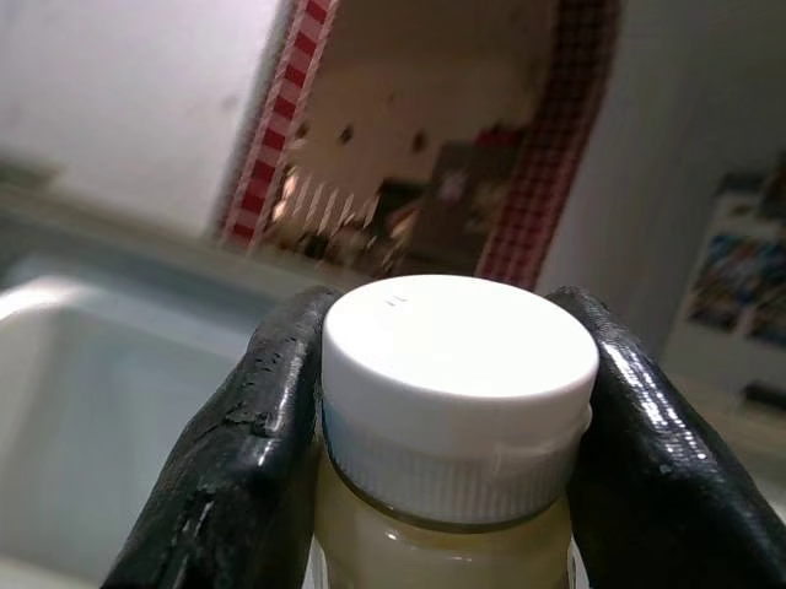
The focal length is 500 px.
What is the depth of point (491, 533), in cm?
6.0
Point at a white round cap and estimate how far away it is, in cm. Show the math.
Pixel: (459, 377)
Edges: (323, 386), (588, 413)
Span in pixels = √((588 - 323)² + (413 - 386)²) = 266 px
Actual span ≈ 3.3 cm
Distance from the camera = focal length · actual span / span in pixels = 500 · 3.3 / 266 = 6.2 cm
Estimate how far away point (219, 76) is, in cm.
88.4
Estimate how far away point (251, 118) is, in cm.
91.0
